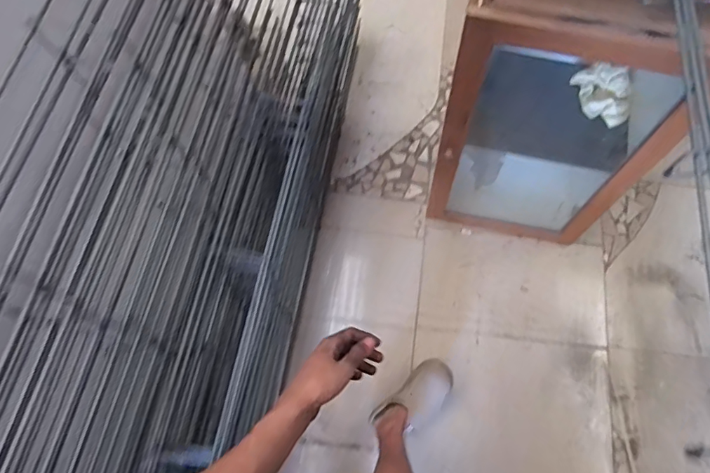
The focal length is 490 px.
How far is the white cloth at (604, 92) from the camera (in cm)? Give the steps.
Endpoints: (609, 63), (609, 129)
Actual size ≈ 17.1 cm
Size in pixels = 129 - 63 = 66 px
Distance = focal length · actual size / size in pixels = 490 · 17.1 / 66 = 127.0 cm
